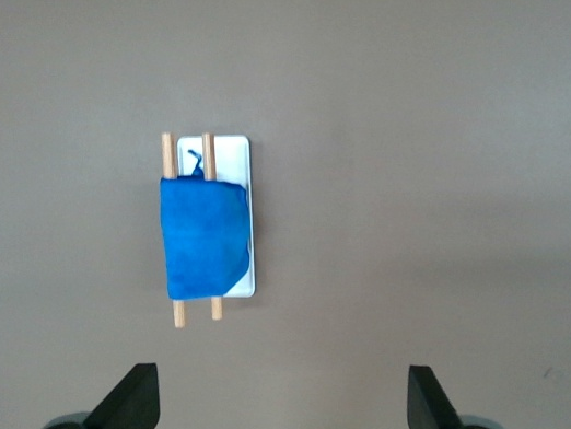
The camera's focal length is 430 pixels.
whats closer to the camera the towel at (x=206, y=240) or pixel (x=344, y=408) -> The towel at (x=206, y=240).
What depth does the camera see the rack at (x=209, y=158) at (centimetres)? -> Around 53.5 centimetres.
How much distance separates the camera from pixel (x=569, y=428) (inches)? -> Around 24.4 inches.
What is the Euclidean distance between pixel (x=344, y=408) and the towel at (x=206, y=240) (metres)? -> Around 0.363 metres.
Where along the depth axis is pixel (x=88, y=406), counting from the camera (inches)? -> Around 28.2 inches.
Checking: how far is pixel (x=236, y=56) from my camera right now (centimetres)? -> Around 62.6 centimetres.
